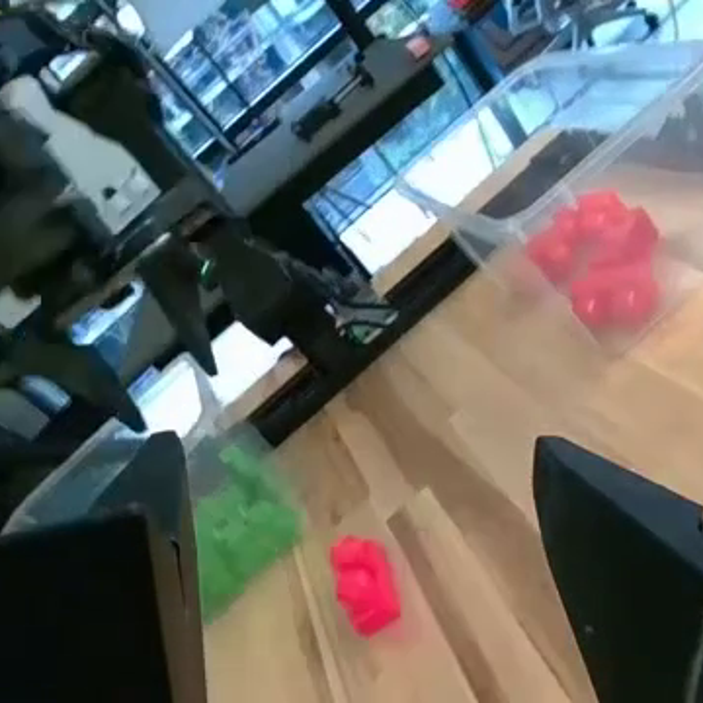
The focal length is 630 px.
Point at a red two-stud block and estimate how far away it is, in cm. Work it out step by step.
Position in the image: (366, 594)
Endpoints: (353, 537), (376, 632)
Span in pixels = sqrt((376 - 353)**2 + (632 - 537)**2) = 98 px
True span ~ 6.5 cm
Depth = focal length * true span / span in pixels = 630 * 6.5 / 98 = 41.8 cm
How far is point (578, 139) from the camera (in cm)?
64.4
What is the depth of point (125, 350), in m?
1.186
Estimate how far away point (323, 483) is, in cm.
60.0
